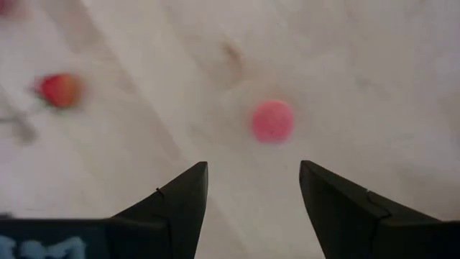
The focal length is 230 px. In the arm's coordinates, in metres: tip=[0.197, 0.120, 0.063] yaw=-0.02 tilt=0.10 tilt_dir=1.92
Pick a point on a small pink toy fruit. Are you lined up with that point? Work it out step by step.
Small pink toy fruit: pixel (274, 114)
Spot straight below the gripper: (248, 129)
Error right in the image ≈ 0.019 m
Error up in the image ≈ 0.012 m
Image right, in the arm's axes = (cos(yaw), sin(yaw)) = (cos(-0.02), sin(-0.02)) = (1.000, -0.020)
Image up, in the arm's axes = (-sin(yaw), cos(yaw)) = (0.020, 1.000)
Move = error right * image right + error up * image up = 0.019 * (1.000, -0.020) + 0.012 * (0.020, 1.000) = (0.019, 0.012) m
New position = tip + move = (0.197, 0.120) + (0.019, 0.012) = (0.216, 0.132) m
Distance to move = sqrt(0.019^2 + 0.012^2) = 0.022 m
Lined up (within 0.02 m)? 0.022 >= 0.02, so no
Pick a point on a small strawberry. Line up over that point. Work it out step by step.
Small strawberry: pixel (58, 88)
Spot straight below the gripper: (248, 129)
Error right in the image ≈ -0.144 m
Error up in the image ≈ 0.031 m
Image right, in the arm's axes = (cos(yaw), sin(yaw)) = (cos(-0.02), sin(-0.02)) = (1.000, -0.020)
Image up, in the arm's axes = (-sin(yaw), cos(yaw)) = (0.020, 1.000)
Move = error right * image right + error up * image up = -0.144 * (1.000, -0.020) + 0.031 * (0.020, 1.000) = (-0.143, 0.034) m
New position = tip + move = (0.197, 0.120) + (-0.143, 0.034) = (0.054, 0.154) m
Distance to move = sqrt((-0.143)^2 + 0.034^2) = 0.147 m
Lined up before the move (within 0.02 m)? 0.147 >= 0.02, so no
